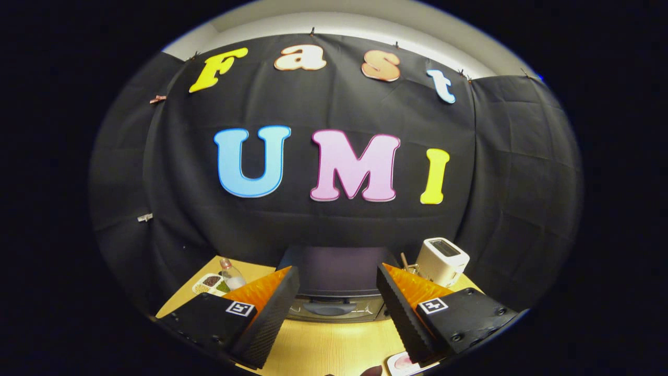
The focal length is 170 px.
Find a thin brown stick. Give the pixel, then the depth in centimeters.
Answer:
(404,261), 55.5 centimeters

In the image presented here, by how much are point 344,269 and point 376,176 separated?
428 mm

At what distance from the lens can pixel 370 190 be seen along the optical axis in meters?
0.682

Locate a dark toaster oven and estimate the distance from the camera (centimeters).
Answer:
[336,277], 39.3 centimeters

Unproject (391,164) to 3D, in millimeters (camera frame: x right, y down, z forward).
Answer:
(219, -125, 676)

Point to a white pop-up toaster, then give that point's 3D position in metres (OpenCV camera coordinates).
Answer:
(442, 261), at (0.365, 0.284, 0.455)

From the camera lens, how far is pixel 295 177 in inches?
24.73

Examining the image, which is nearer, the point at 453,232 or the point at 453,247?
the point at 453,247

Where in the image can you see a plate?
(404, 364)

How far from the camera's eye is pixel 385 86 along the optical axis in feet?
2.019

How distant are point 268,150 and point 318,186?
25.2 cm

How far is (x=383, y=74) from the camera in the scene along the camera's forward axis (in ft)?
1.976

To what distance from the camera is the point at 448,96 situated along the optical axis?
668 mm

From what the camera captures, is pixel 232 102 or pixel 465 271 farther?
pixel 465 271

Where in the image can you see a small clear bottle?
[231, 275]

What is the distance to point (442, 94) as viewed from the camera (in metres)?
0.662

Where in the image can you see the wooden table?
(323,344)

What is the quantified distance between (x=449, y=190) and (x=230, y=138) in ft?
3.510

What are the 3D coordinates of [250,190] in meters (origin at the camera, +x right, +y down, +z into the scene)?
(-0.352, -0.002, 0.602)

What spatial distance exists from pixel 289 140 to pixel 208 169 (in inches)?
15.53

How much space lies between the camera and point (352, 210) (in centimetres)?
68.4

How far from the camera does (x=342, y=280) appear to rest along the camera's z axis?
37.9 centimetres
